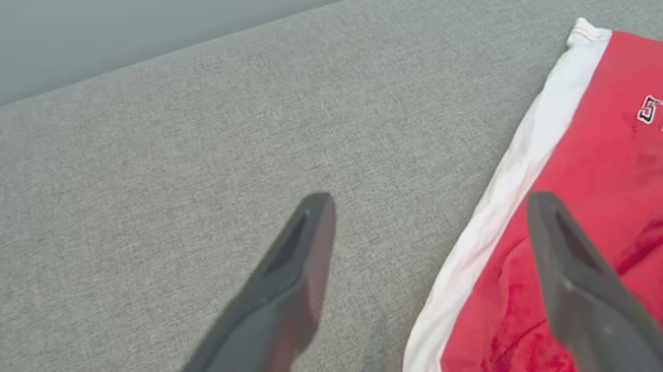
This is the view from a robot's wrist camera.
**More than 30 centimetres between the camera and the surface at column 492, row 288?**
No

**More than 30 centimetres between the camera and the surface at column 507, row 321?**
No

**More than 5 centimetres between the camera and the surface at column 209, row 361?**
Yes

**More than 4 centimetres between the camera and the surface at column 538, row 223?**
Yes

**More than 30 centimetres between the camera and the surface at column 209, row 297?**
No

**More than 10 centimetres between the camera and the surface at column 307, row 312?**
No

